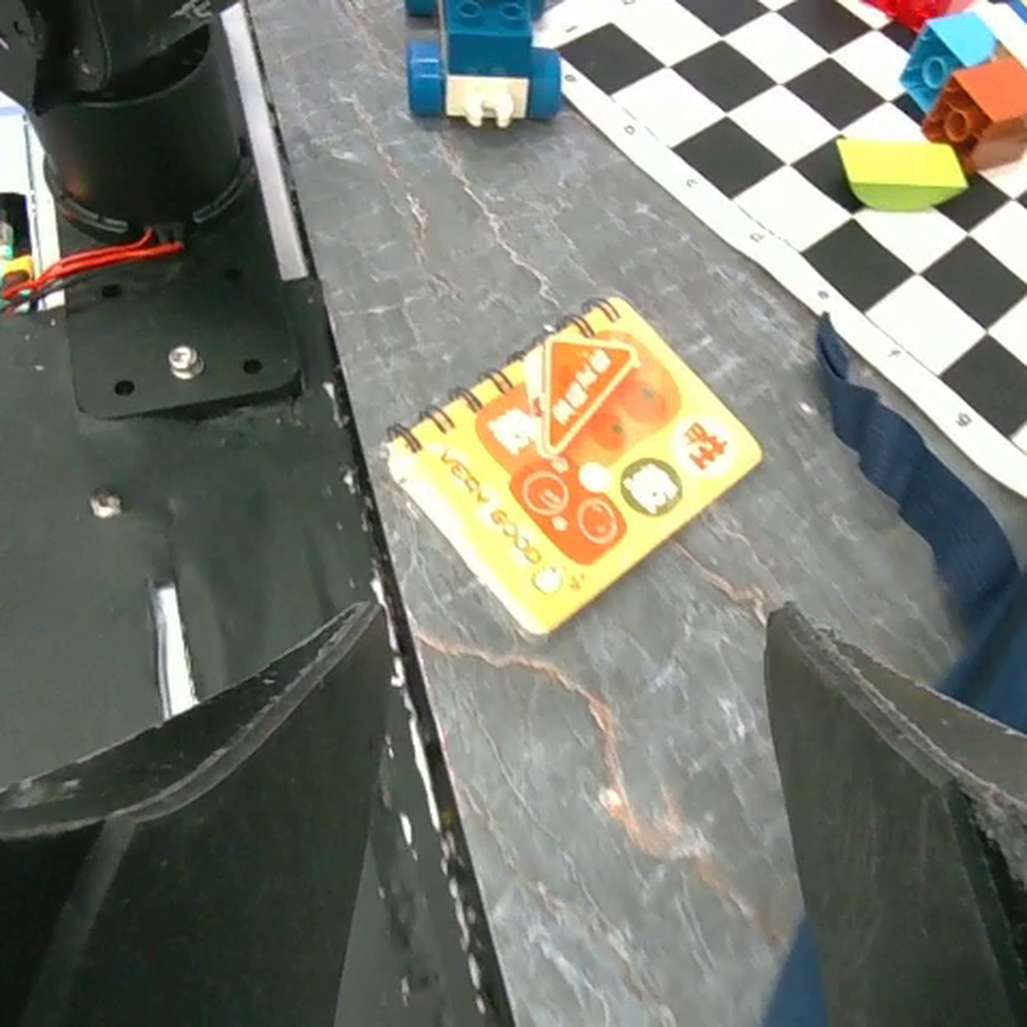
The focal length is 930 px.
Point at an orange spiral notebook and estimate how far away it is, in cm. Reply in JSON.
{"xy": [574, 461], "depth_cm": 30.8}
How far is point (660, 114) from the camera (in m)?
0.40
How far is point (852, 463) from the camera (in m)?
0.34
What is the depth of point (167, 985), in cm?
6.9
